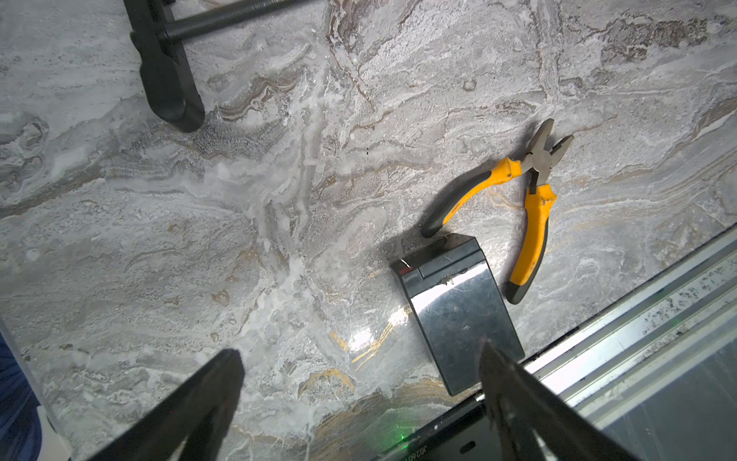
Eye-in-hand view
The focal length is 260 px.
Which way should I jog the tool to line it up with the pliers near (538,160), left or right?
My answer: right.
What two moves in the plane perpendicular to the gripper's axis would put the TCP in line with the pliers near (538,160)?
It's 16.2 cm right and 2.5 cm up in the gripper's frame.
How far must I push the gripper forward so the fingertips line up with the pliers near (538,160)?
I'd say 17.2 cm.
